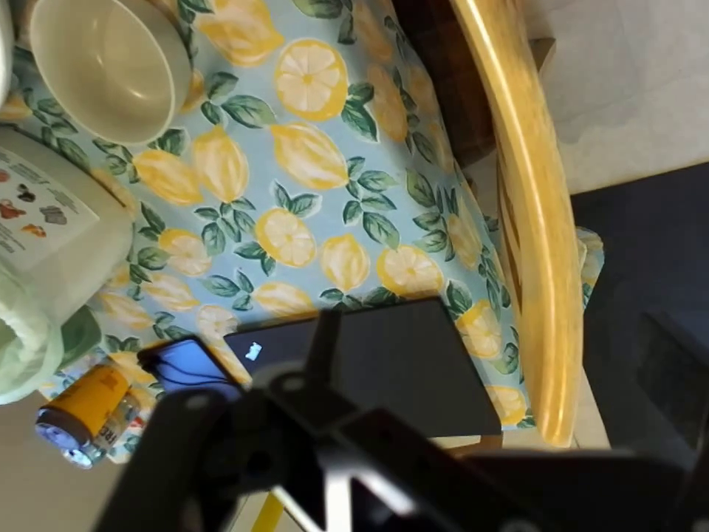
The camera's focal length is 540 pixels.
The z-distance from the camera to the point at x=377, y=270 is 0.64m.
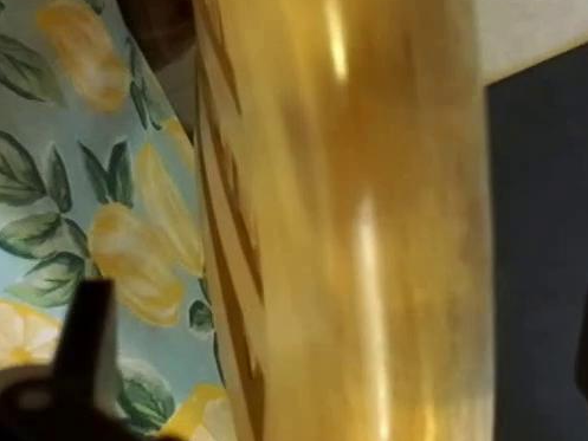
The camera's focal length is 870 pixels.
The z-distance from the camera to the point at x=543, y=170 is 1.25m.
